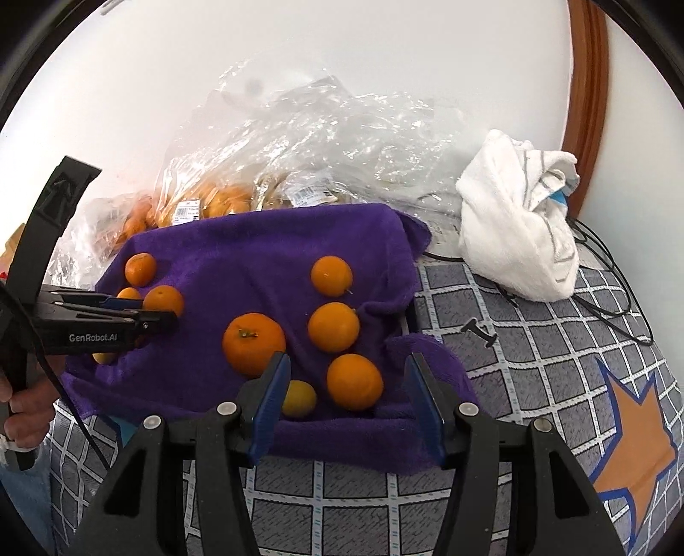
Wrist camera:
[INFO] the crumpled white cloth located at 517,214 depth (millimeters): 177
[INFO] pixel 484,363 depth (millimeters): 163
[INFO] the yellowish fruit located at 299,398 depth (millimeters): 139
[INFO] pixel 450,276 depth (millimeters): 223
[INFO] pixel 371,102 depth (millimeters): 252
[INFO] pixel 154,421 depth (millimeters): 60
